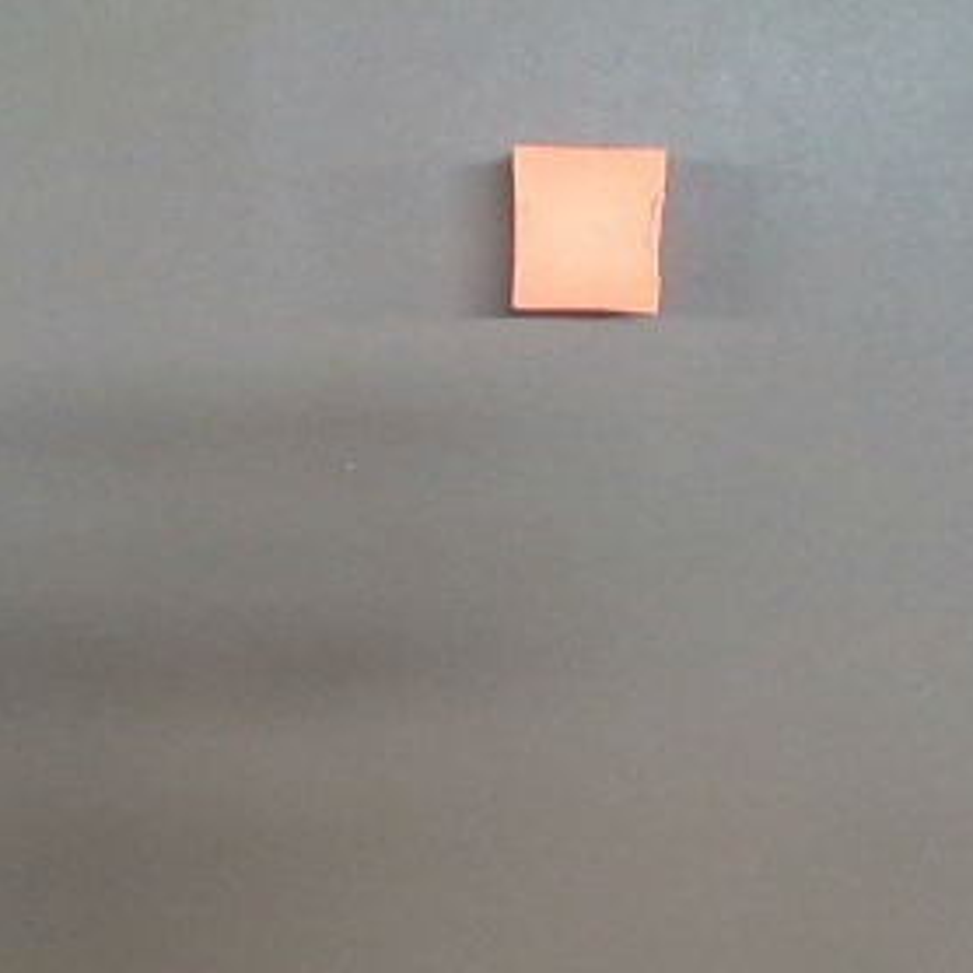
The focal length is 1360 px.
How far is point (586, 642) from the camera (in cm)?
62.5
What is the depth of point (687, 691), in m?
0.629
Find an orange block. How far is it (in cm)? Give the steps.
Location: (586, 201)
Edges: (587, 309), (591, 148)
Apparent size = sqrt((591 - 587)^2 + (309 - 148)^2) = 161 px
Physical size: about 6.2 cm
Distance = focal length * physical size / apparent size = 1360 * 6.2 / 161 = 52.4 cm
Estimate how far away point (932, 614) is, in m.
0.614
